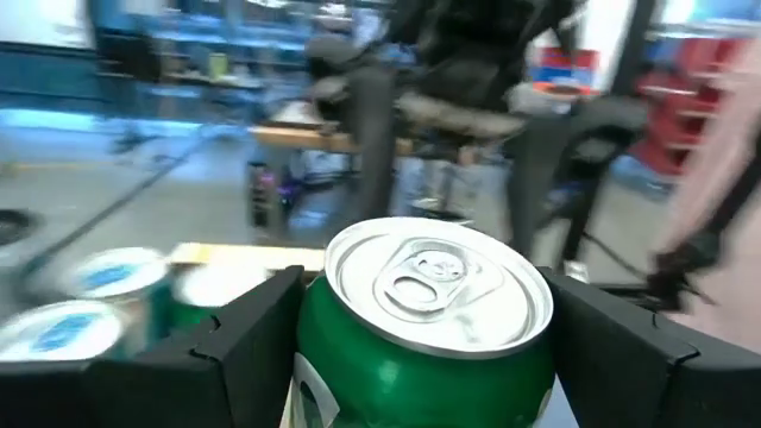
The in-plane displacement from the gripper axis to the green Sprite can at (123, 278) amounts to 15.5 centimetres to the left and 4.9 centimetres down.
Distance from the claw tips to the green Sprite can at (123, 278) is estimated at 18.6 centimetres.
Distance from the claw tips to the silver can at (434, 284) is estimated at 1.1 centimetres.
